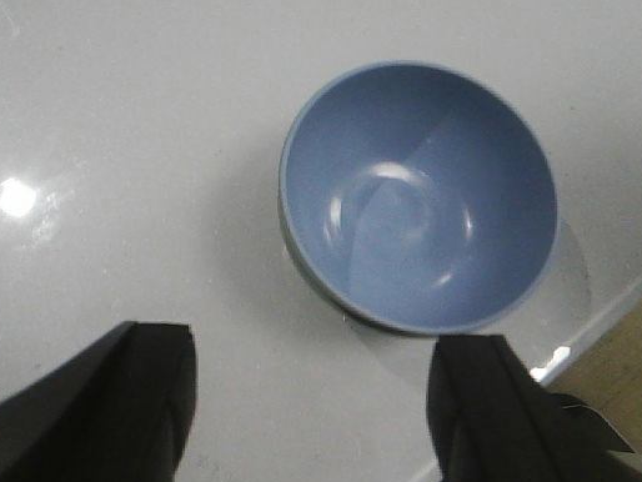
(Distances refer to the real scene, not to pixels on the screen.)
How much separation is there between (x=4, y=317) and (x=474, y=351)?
297 mm

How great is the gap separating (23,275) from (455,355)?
29.5 cm

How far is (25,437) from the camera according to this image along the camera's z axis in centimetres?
7.6

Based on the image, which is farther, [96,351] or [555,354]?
[555,354]

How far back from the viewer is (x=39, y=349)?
1.062 feet

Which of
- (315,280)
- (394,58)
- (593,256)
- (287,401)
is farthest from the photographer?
(394,58)

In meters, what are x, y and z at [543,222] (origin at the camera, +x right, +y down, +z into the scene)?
(0.105, -0.009, 0.289)

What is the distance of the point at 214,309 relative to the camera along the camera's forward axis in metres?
0.332

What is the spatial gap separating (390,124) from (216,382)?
0.165m

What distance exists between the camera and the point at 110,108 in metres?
0.365

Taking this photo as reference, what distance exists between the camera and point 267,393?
32.1 cm

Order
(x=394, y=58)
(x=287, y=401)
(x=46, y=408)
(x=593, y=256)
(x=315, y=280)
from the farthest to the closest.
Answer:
(x=394, y=58) → (x=593, y=256) → (x=287, y=401) → (x=315, y=280) → (x=46, y=408)

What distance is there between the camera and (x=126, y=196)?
349 millimetres

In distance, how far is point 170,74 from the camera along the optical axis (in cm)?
37.3

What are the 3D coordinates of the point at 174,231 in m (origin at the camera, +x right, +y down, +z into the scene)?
(-0.082, -0.005, 0.344)

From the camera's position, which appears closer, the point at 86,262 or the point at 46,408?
the point at 46,408

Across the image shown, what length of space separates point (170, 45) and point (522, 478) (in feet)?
1.168

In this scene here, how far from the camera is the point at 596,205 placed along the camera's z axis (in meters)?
0.356

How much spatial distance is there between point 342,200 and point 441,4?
6.22 inches

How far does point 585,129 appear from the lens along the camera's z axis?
0.370 metres

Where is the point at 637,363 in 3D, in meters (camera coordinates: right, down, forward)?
(0.561, 0.218, 1.098)

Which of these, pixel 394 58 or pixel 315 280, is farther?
pixel 394 58

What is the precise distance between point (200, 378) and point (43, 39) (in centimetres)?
23.0
